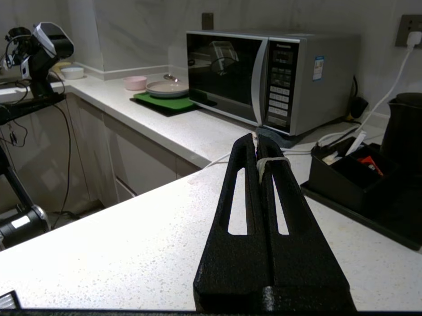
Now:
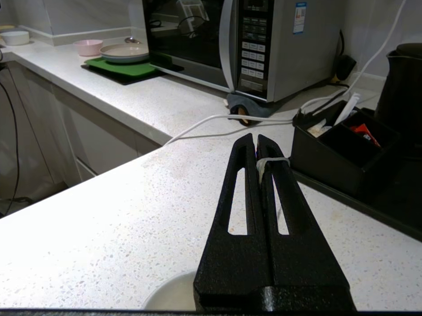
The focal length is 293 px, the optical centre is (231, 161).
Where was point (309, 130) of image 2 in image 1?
[324, 159]
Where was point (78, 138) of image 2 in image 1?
[121, 160]
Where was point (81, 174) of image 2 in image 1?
[118, 193]
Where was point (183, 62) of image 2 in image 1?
[217, 98]
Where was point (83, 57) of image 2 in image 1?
[130, 91]
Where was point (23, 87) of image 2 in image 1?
[75, 114]
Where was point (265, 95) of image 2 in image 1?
[288, 130]
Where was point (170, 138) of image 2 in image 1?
[209, 162]
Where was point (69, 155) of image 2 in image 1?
[109, 174]
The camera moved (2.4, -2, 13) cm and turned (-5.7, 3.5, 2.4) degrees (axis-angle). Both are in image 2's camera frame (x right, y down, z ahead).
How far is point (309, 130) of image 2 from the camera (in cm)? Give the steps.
Match in image 1: (324, 159)
Lens distortion: small
With the camera's turn undone = (324, 159) rotated by (5.7, -3.5, -2.4) degrees = (304, 127)
Disparity in x = 304 - 309 = -5 px, too small to triangulate
Depth by eye ≈ 46.4 cm
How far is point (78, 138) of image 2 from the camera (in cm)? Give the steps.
Match in image 1: (121, 160)
Lens distortion: small
With the camera's turn undone = (121, 160) rotated by (5.7, -3.5, -2.4) degrees = (99, 135)
Disparity in x = 99 - 78 = 21 px
Pixels from centre = 99 - 231 = -132 px
Depth = (focal length · move right - pixels from centre · move ahead) / disparity = (293 · 2.4 - (-132) · 13) / 21 = (703.2 - (-1716)) / 21 = 2419.2 / 21 = 115.2 cm
